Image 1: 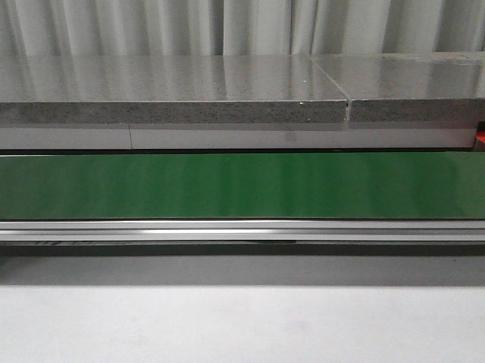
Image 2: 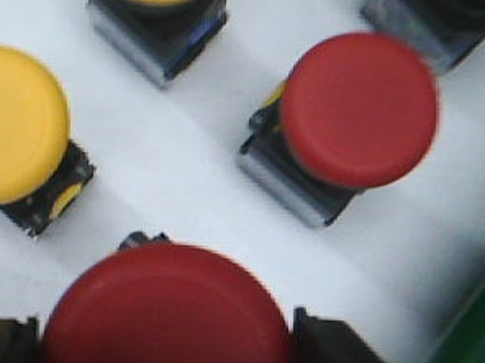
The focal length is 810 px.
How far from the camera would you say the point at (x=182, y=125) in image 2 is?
27.0cm.
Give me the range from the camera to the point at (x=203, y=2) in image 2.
23.5cm.
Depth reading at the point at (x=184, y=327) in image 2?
11.4cm.
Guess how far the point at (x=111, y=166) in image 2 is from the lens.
26.5cm.
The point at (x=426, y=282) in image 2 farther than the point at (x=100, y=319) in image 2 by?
15.9cm.
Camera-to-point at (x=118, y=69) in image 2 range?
27.0cm.
